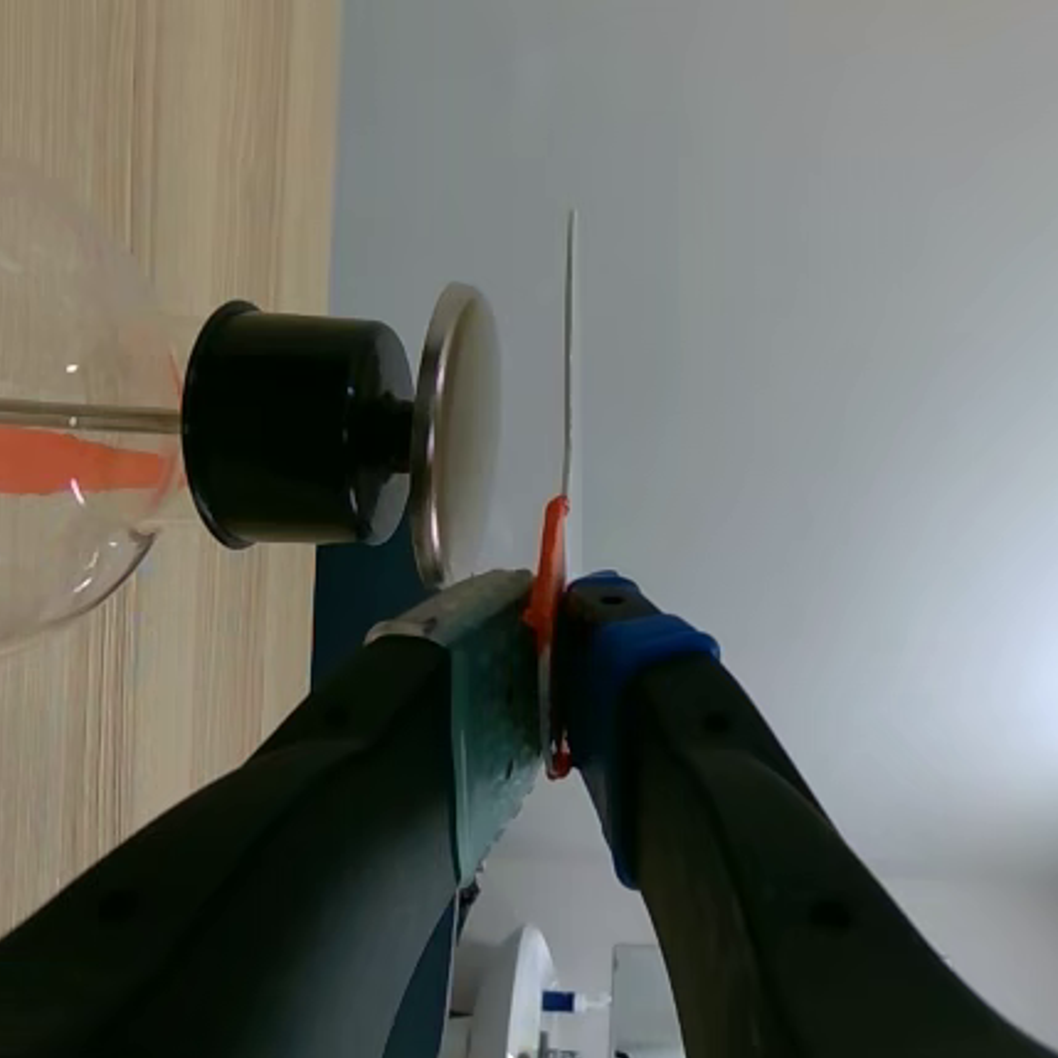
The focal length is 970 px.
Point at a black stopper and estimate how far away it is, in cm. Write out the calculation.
Position in the image: (294, 400)
Edges: (297, 316), (297, 541)
Span in the image = 541 - 316 = 225 px
True span ≈ 3.5 cm
Depth = focal length · true span / span in the image = 970 · 3.5 / 225 = 15.1 cm
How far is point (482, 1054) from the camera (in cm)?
214.4
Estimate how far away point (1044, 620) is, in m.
1.627
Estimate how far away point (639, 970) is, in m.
2.666
